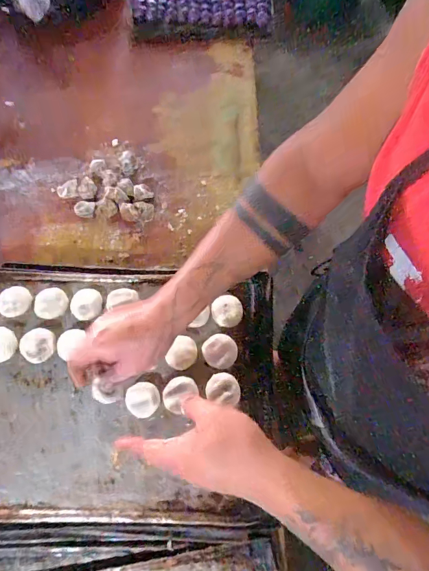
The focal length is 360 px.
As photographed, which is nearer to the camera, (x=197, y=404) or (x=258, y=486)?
(x=258, y=486)

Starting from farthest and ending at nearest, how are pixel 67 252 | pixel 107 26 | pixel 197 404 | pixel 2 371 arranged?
pixel 107 26 → pixel 67 252 → pixel 2 371 → pixel 197 404

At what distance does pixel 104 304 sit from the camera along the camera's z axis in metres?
0.55

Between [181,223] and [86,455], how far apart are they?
1.251 ft

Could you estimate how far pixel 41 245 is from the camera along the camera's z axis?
65.1cm

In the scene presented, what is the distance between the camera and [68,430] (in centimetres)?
47.7

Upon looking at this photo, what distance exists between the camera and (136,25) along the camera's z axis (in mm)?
836

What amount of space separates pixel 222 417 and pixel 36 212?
0.51m

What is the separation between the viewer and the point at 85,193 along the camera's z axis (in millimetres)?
672

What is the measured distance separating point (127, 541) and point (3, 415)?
23.5 cm

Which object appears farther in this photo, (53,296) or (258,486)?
(53,296)

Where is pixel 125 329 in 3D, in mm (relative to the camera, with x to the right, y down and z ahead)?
(-107, 53, 439)

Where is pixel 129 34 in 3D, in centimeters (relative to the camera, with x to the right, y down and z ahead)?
(-20.2, -59.4, 85.1)

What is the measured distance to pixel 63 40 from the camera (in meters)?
0.83

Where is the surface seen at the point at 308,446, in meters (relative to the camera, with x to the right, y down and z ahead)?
(0.089, 0.154, 0.351)

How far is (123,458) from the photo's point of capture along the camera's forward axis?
0.47 metres

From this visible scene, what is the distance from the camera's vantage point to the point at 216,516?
0.44 m

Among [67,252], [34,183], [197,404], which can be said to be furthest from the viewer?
[34,183]

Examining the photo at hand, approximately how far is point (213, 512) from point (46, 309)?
359 mm

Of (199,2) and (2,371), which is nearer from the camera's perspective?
(2,371)

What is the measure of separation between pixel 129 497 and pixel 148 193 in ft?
1.58

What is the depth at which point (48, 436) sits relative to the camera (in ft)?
1.56

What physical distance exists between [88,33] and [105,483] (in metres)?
0.91
